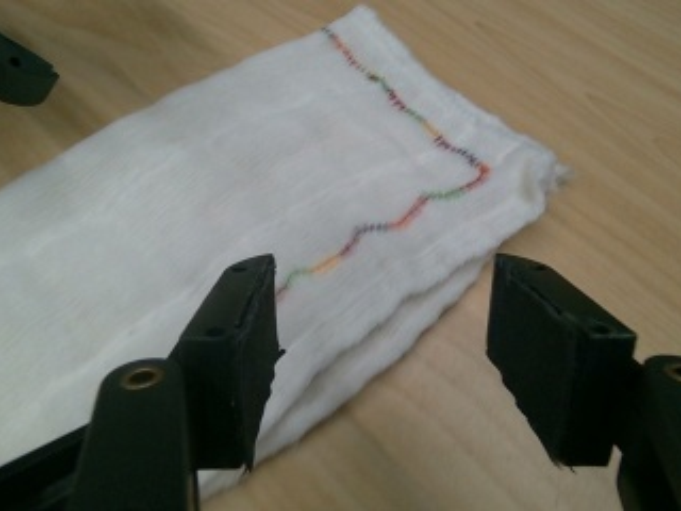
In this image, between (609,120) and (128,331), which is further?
(609,120)

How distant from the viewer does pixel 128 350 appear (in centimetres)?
15.2

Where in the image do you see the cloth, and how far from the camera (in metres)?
(213, 213), 0.180 metres

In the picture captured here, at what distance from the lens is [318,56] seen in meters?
0.22

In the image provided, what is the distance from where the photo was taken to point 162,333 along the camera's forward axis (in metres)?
0.15

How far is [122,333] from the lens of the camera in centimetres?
15.6

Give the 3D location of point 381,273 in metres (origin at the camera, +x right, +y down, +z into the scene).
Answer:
(0.015, 0.007, 0.172)

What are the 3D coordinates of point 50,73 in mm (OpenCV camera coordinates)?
(-100, -63, 158)

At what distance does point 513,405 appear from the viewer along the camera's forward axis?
154mm

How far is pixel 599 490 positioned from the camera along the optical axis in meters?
0.14

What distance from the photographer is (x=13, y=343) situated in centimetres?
15.3

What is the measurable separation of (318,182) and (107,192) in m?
0.08

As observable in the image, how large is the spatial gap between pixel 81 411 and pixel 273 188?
103 millimetres

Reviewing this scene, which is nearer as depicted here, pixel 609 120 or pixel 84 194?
pixel 84 194

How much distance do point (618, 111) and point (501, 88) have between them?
60 millimetres

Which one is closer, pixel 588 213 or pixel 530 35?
pixel 588 213

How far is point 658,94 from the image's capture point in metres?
0.24

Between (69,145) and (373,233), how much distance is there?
0.14 meters
